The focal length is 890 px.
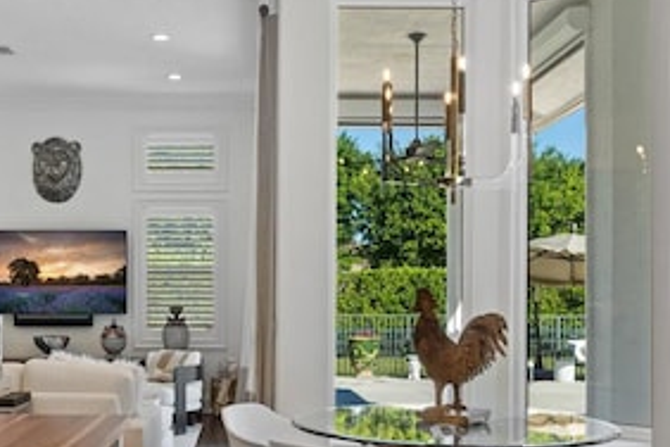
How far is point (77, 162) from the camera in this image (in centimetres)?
922

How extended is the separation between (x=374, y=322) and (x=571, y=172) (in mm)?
1292

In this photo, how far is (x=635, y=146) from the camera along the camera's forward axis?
14.8 ft

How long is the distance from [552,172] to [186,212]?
516 cm

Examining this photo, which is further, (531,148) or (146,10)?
(146,10)

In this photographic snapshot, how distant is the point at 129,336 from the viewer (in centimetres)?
903

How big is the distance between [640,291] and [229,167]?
561cm

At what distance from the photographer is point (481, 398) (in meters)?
4.89

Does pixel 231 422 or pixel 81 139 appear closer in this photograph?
pixel 231 422

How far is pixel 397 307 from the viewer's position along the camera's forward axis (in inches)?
194

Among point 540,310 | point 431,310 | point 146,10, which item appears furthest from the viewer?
point 146,10

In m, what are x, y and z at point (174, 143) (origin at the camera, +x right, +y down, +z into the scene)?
(-1.69, -0.83, 9.34)

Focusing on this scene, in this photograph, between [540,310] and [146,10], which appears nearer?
[540,310]

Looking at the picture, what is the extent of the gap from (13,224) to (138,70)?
89.9 inches

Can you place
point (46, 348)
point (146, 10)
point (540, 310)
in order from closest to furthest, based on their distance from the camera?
point (540, 310) < point (146, 10) < point (46, 348)

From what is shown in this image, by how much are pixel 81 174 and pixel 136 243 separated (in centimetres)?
93

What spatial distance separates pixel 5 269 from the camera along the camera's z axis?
9.00 m

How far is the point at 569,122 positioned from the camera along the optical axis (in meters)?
4.80

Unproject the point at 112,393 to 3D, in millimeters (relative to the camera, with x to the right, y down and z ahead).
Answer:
(-1180, 901, 4583)

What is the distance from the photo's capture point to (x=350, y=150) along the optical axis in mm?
4994

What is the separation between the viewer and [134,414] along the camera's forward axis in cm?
477

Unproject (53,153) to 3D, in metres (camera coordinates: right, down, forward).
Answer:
(-2.96, -0.73, 9.20)

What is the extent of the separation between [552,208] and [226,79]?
464 centimetres
